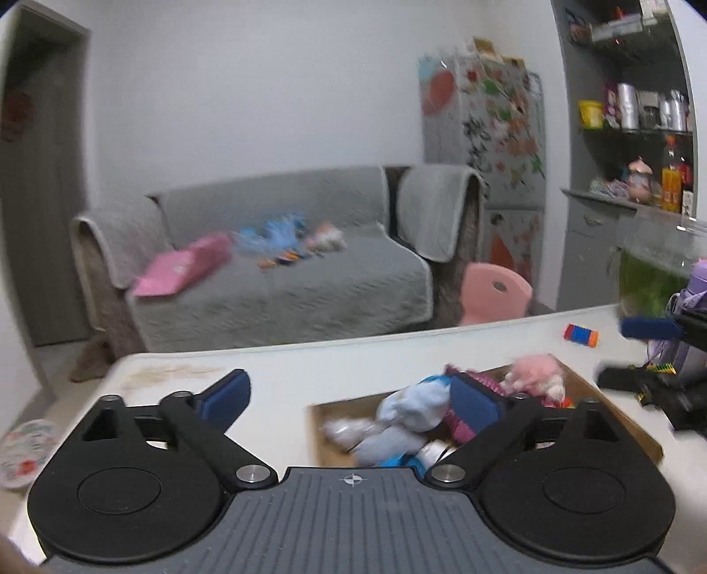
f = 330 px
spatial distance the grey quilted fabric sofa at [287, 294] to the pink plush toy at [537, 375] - 37.1 inches
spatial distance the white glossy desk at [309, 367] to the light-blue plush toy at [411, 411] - 9.1 inches
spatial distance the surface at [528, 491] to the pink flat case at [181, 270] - 51.1 inches
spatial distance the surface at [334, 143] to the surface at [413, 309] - 39.8 inches
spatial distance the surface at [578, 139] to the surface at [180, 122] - 78.7 inches
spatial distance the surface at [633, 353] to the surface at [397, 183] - 55.1 inches
